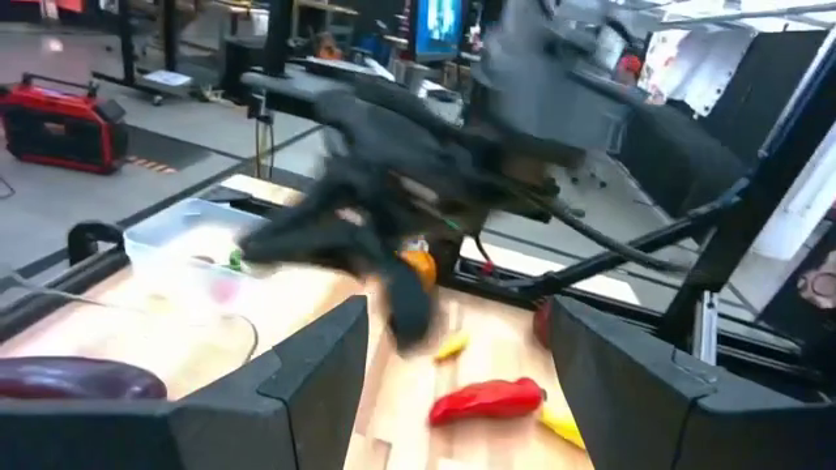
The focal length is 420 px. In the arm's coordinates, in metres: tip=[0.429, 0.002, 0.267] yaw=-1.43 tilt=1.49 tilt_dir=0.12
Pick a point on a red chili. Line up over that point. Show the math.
Red chili: pixel (498, 398)
Spot straight below the gripper: below the picture
Gap right in the picture: about 0.129 m
Gap up in the picture: about 0.225 m
Picture right, in the arm's axes = (cos(yaw), sin(yaw)) = (cos(-1.43), sin(-1.43)) = (0.140, -0.990)
Picture up, in the arm's axes = (-sin(yaw), cos(yaw)) = (0.990, 0.140)
Move = gap right * picture right + gap up * picture up = 0.129 * (0.140, -0.990) + 0.225 * (0.990, 0.140) = (0.241, -0.096) m
Goal = tip + move = (0.429, 0.002) + (0.241, -0.096) = (0.670, -0.094) m
Distance to move = sqrt(0.241^2 + (-0.096)^2) = 0.259 m
Lined up before moving (within 0.02 m)? 0.259 >= 0.02, so no
